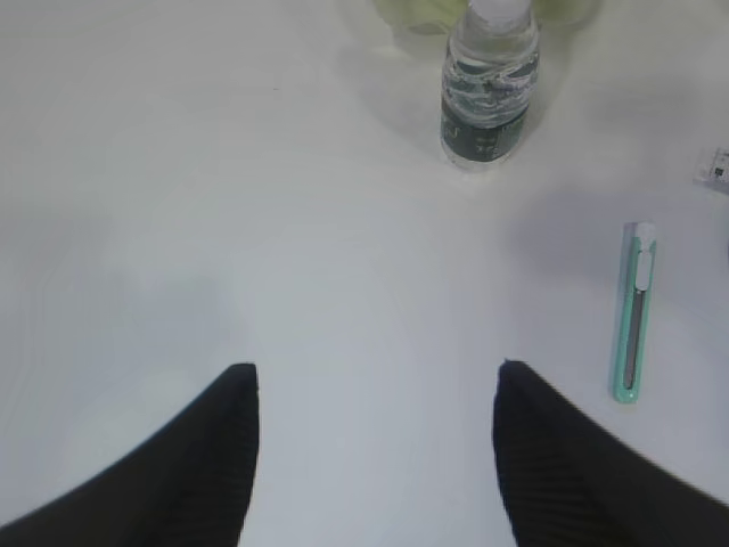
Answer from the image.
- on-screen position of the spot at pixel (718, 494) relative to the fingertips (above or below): below
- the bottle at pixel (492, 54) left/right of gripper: right
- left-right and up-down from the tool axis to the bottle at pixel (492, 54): right by 7 cm and up by 6 cm
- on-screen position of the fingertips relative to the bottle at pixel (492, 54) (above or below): below
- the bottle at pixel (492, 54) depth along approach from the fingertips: 23 cm
